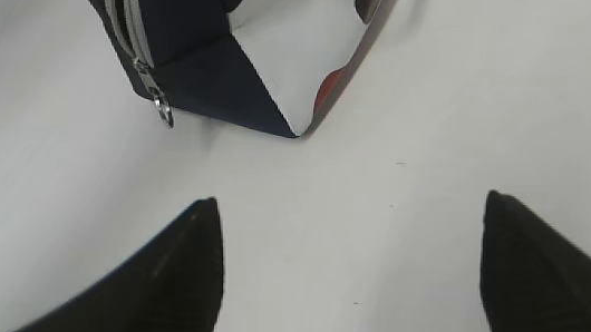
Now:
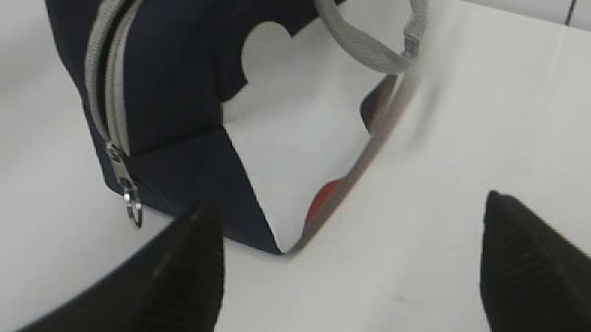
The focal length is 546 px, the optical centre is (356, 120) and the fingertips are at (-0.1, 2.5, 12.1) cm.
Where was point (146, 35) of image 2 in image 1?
out of view
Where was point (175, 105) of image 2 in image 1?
[187, 20]
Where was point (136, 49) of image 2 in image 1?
out of view
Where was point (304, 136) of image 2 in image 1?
[305, 34]
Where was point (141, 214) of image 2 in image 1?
[171, 115]
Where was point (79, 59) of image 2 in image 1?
out of view
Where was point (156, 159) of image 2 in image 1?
[177, 68]
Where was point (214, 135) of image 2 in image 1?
[224, 42]
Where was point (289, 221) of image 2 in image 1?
[299, 110]
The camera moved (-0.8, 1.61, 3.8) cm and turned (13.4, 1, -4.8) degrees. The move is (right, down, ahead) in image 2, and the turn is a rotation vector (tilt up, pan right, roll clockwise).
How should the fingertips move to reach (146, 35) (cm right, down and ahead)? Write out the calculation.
In image 1: out of view, so can't triangulate
Depth ≈ 24.9 cm
Right of the camera = (x − centre x) × depth / focal length = (146 − 356) × 24.9 / 546 = -9.6 cm
Down from the camera = (y − centre y) × depth / focal length = (35 − 120) × 24.9 / 546 = -3.9 cm
From the fingertips = (right, down, depth) − fingertips = (-9.6, -3.9, 24.9) − (-0.1, 2.5, 12.1) = (-9.5, -6.4, 12.8) cm
If I closed now, would that point be between the fingertips? no
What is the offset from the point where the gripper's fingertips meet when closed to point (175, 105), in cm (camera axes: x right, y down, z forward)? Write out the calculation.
In image 1: (187, 20)
Lens distortion: small
With the camera's turn undone = (187, 20) rotated by (-13.4, -1, 4.8) degrees = (183, 135)
Shift in y = 135 − 105 = 30 px
Pixels from centre = 135 − 120 = 15 px
Depth = (focal length × move down − pixels from centre × move ahead) / shift = (546 × 1.61 − 15 × 3.8) / 30 = (879.06 − 57) / 30 = 822.06 / 30 = 27.4 cm
Right of the camera = (x − centre x) × depth / focal length = (175 − 356) × 27.4 / 546 = -9.1 cm
Down from the camera = (y − centre y) × depth / focal length = (105 − 120) × 27.4 / 546 = -0.8 cm
From the fingertips = (right, down, depth) − fingertips = (-9.1, -0.8, 27.4) − (-0.1, 2.5, 12.1) = (-9.0, -3.3, 15.3) cm
If I closed now, would that point be between the fingertips? no
